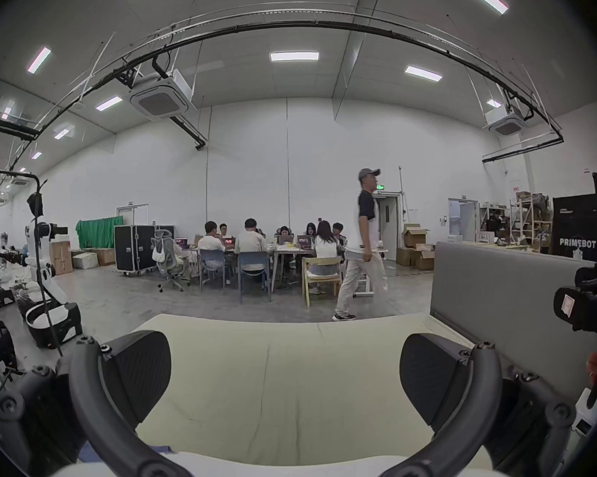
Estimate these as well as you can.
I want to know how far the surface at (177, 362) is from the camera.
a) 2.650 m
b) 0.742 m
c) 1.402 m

b)

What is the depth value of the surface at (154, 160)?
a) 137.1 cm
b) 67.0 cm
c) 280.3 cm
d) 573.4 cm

d)

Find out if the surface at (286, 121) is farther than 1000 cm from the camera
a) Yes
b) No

b)

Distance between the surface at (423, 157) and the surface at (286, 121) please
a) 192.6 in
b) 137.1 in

a)

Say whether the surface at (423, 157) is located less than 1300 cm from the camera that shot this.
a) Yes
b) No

a)

